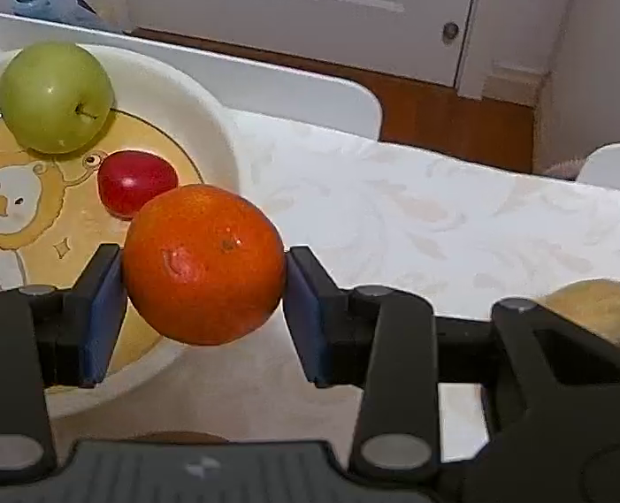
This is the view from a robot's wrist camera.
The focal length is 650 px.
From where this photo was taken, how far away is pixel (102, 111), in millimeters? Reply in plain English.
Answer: Pixel (102, 111) sits 304mm from the camera.
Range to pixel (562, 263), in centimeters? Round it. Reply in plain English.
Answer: In this image, the depth of pixel (562, 263) is roughly 30cm.
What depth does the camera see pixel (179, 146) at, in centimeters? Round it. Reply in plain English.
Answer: Looking through the camera, pixel (179, 146) is about 32cm away.
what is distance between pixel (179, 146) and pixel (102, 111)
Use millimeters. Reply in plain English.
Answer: A string stretched from pixel (179, 146) to pixel (102, 111) would measure 42mm.
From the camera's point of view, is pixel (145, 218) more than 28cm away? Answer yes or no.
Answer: no
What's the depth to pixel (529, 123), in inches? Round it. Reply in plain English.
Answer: In this image, the depth of pixel (529, 123) is roughly 55in.
